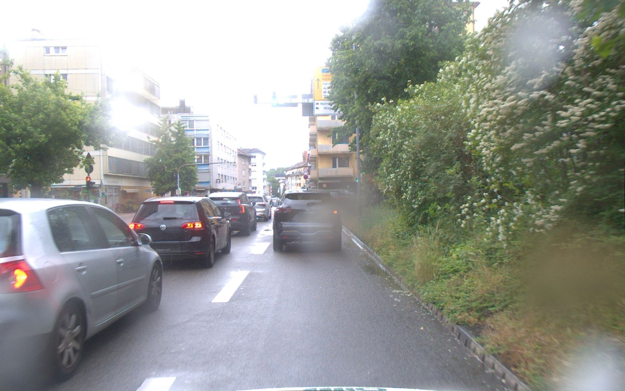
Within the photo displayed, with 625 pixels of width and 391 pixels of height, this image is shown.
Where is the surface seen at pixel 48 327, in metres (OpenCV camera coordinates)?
(-2.00, 0.96, 3.91)

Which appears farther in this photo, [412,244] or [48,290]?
[412,244]

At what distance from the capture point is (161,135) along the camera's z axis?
7458cm

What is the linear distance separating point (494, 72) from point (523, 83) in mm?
380

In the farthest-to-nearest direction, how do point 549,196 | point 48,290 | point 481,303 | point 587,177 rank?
point 481,303 > point 549,196 > point 587,177 > point 48,290

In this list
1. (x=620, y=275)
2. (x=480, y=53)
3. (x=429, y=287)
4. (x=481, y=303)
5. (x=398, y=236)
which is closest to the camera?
(x=620, y=275)

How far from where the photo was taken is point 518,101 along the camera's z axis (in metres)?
5.40

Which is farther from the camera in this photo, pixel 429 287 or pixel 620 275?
pixel 429 287

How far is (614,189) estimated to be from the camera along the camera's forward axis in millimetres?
4965

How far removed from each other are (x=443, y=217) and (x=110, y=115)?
1000 inches

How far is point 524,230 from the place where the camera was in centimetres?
608

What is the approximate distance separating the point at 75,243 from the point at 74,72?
63287 millimetres

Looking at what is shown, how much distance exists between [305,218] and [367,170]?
11812 millimetres

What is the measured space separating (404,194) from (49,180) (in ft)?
85.2

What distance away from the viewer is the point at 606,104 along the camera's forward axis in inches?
180

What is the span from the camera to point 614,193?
482 centimetres

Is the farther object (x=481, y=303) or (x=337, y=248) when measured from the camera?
(x=337, y=248)

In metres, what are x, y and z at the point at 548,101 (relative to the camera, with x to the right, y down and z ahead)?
(2.25, -0.84, 5.12)

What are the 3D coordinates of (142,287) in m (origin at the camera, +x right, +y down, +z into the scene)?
(-2.08, 1.08, 6.22)

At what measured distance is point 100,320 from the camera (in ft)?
16.4

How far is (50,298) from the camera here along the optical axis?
3978 mm

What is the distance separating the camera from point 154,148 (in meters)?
74.5

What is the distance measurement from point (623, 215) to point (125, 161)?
223ft
